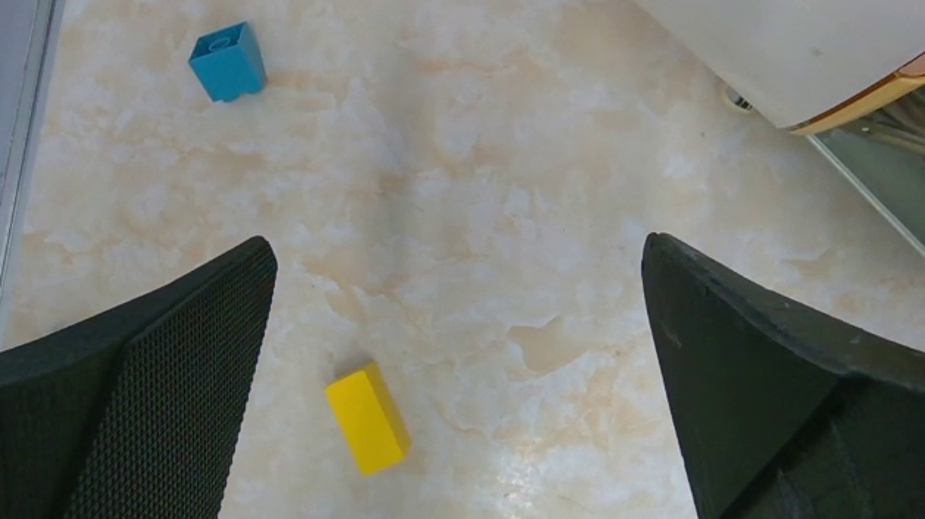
Q: I'd like to know the width of the yellow cube at (358, 396). Answer in cm.
A: 2.9 centimeters
Q: How long is the yellow cube at (358, 396), measured along its longest visible side (cm)?
A: 5.0 centimeters
Q: what is distance of the yellow cube at (358, 396) to the camera
Answer in cm.
A: 33.0 centimeters
